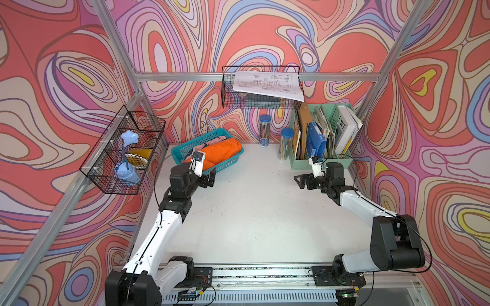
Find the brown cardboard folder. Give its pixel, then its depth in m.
(304, 113), 0.903 m
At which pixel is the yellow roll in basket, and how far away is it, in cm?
(137, 158), 71.6 cm
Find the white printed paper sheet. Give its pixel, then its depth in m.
(280, 85), 0.846 m
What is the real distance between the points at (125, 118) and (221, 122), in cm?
49.7
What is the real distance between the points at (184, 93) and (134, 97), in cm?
23.9
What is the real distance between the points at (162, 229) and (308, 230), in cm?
65.3
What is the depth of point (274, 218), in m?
0.91
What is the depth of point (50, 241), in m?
0.50
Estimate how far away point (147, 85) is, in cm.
95.1
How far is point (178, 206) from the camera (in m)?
0.56
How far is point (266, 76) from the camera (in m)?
0.87
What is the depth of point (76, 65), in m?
0.62
